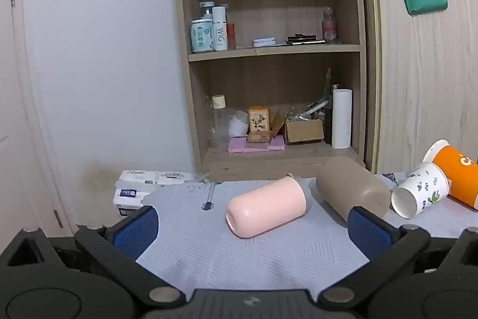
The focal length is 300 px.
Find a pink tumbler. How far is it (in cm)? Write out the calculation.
Location: (280, 201)
Edge pixels: (227, 223), (306, 190)
Apparent size = √((306 - 227)² + (223 - 190)²) = 86 px
True size ≈ 12.4 cm
Distance = focal length · true size / apparent size = 300 · 12.4 / 86 = 43.3 cm
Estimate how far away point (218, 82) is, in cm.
106.4
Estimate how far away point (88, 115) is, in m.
1.20
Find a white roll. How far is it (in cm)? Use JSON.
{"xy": [341, 101], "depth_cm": 85.8}
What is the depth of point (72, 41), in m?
1.09
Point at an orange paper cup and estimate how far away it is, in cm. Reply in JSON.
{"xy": [474, 187], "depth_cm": 37.5}
